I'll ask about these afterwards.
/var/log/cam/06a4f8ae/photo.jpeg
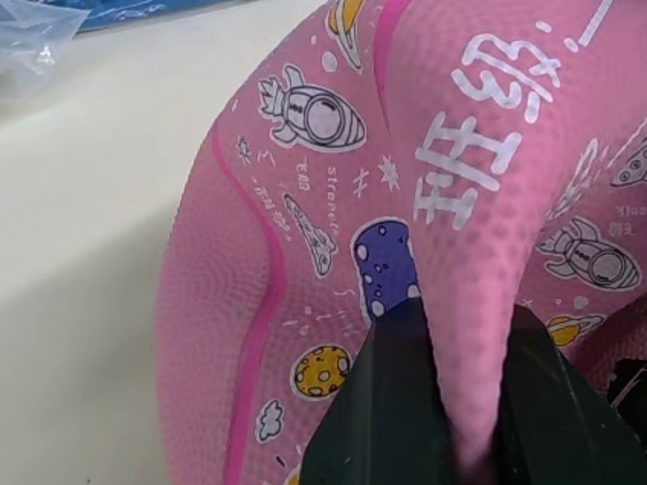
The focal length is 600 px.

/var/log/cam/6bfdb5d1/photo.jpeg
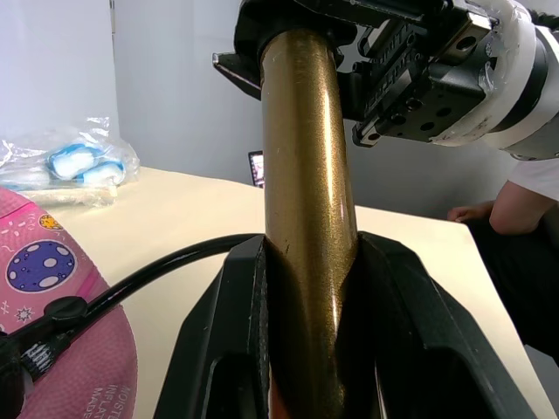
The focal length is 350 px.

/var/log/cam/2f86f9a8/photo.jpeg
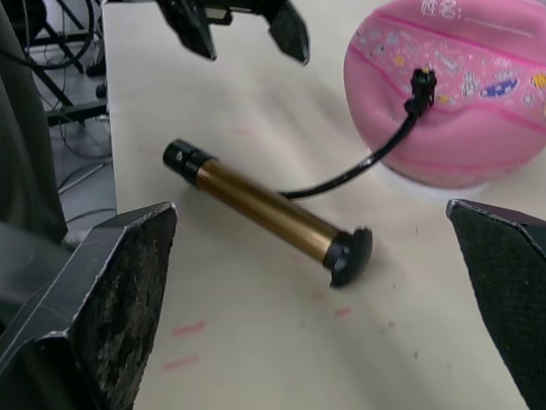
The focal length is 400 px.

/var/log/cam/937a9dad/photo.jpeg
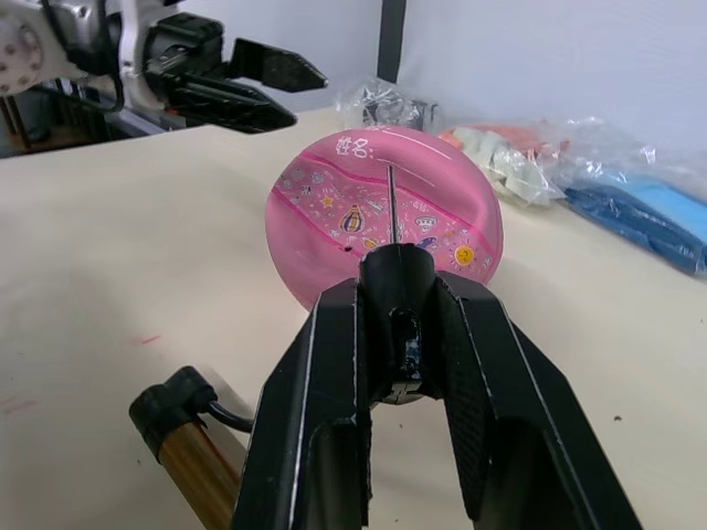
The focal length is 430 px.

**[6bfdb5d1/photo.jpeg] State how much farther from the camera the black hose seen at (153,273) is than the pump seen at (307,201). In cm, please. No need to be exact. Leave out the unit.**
7

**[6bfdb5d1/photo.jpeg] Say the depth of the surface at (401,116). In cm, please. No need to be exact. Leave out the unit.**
15

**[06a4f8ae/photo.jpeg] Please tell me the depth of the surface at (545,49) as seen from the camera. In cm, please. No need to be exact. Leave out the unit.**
7

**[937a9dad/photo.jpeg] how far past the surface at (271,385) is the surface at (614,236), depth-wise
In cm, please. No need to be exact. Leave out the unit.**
44

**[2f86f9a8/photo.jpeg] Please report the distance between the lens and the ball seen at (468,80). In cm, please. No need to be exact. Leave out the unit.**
28

